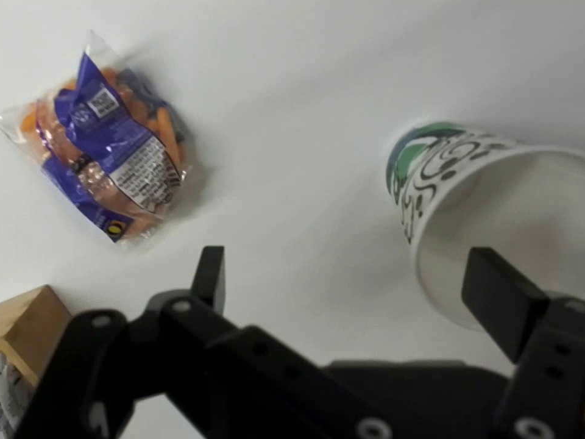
Compute the depth of the spot at pixel (379, 311) in camera coordinates. Answer in millimeters.
About 354 mm.

Compute the depth of the spot at pixel (25, 105) in camera coordinates. Answer in millimeters.
About 266 mm.

Compute the depth of the spot at pixel (276, 94) in camera coordinates. Answer in millimeters.
About 277 mm.

Compute the depth of the spot at pixel (215, 53) in camera coordinates. Answer in millimeters.
About 265 mm.

Compute the depth of the spot at pixel (249, 149) in camera coordinates. Answer in millimeters.
About 291 mm.

Compute the depth of the spot at pixel (450, 74) in camera coordinates. Answer in millimeters.
About 280 mm.

Along the viewing direction, how far away is the spot at pixel (403, 59), in millimeters?
Somewhere near 274 mm.

How far is the spot at pixel (276, 94) located from the spot at pixel (403, 59), in millimeters?
The distance is about 78 mm.

